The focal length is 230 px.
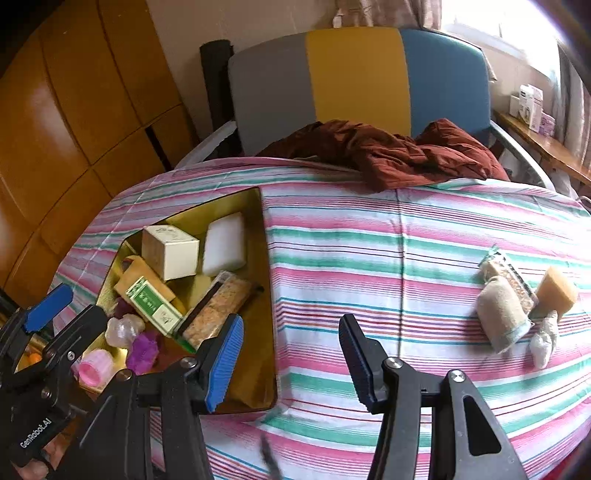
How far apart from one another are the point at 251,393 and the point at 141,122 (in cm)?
130.4

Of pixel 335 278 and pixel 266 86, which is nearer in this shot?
pixel 335 278

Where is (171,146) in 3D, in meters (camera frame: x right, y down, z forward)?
(-0.686, -0.645, 1.075)

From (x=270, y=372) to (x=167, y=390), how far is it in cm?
15.4

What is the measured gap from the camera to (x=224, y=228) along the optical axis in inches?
12.37

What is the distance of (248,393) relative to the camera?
0.613 feet

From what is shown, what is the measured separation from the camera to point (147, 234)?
282 millimetres

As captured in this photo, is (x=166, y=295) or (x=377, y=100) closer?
(x=166, y=295)

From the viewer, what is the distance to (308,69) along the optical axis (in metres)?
0.650

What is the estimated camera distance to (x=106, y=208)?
632 mm

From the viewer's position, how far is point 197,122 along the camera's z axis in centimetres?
120.8

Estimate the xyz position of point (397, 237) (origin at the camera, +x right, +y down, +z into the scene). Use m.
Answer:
(0.137, -0.025, 0.265)

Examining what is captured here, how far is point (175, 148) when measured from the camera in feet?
3.619

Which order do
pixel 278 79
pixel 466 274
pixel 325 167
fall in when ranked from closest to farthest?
1. pixel 466 274
2. pixel 325 167
3. pixel 278 79

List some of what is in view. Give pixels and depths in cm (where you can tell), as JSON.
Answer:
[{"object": "beige roll", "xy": [502, 319]}, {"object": "pink cup", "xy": [96, 367]}, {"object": "snack packet", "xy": [508, 270]}, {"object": "brown cloth", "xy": [384, 151], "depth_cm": 31.0}, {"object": "yellow sponge", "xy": [556, 292]}, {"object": "gold tin tray", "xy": [268, 325]}]

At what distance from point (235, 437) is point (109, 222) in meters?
0.695

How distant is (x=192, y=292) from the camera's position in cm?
28.1

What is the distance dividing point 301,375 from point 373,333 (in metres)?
0.078
